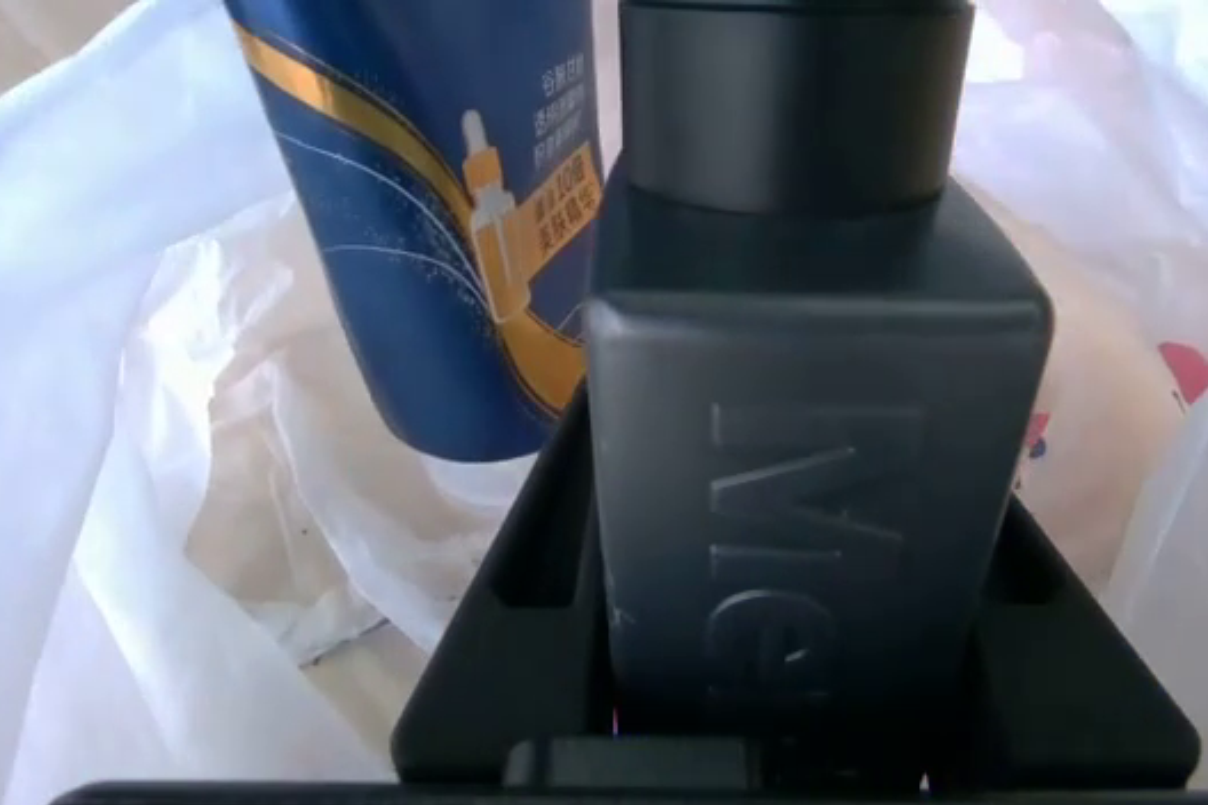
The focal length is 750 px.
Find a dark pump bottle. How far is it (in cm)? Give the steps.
Location: (820, 307)
Edge pixels: (591, 367), (1042, 367)
Size in pixels = 1042 - 591 = 451 px
Actual size ~ 3.2 cm
Distance from the camera = focal length * actual size / size in pixels = 750 * 3.2 / 451 = 5.3 cm
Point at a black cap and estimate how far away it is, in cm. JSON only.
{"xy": [788, 92], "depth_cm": 5.7}
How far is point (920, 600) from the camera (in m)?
0.07
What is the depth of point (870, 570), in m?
0.06
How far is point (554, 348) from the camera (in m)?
0.16
